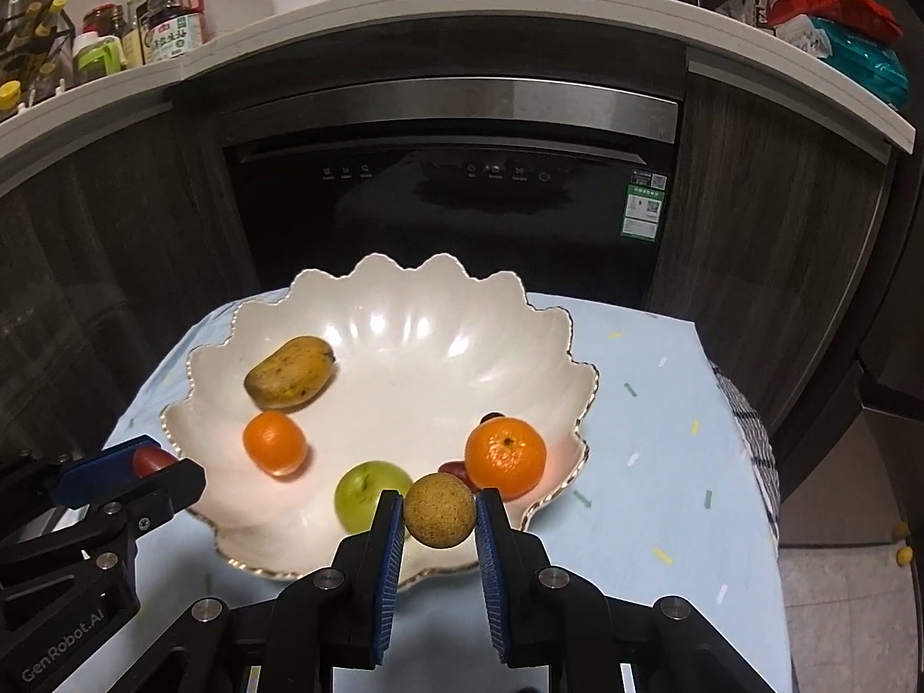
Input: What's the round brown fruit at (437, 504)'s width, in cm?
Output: My estimate is 2.1 centimeters.
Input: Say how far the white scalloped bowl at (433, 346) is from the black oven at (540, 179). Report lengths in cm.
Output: The distance is about 24.4 centimeters.
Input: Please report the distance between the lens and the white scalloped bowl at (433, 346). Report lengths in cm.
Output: Depth: 33.9 centimeters.
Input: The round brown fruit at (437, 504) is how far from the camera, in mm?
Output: Roughly 111 millimeters.
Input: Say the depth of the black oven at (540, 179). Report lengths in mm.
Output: Looks like 406 millimeters.
